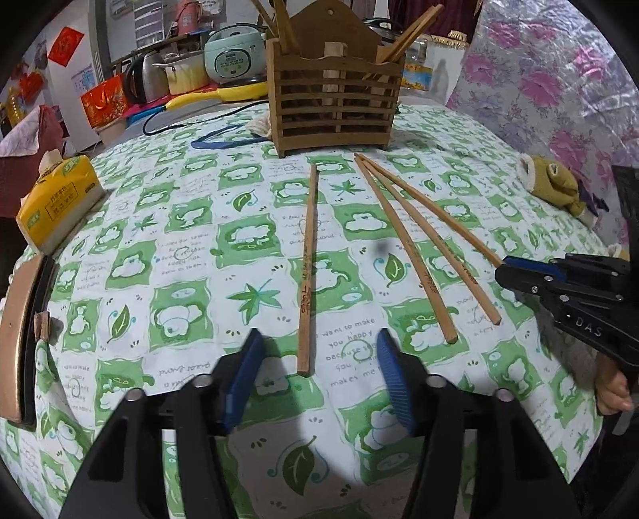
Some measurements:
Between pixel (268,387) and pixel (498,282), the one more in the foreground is pixel (268,387).
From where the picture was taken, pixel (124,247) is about 15.8 centimetres away.
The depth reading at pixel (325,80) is 19.5 centimetres.
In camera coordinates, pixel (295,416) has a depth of 10.1 centimetres.
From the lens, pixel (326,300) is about 14.2 centimetres away.
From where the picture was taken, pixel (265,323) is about 13.0 centimetres away.
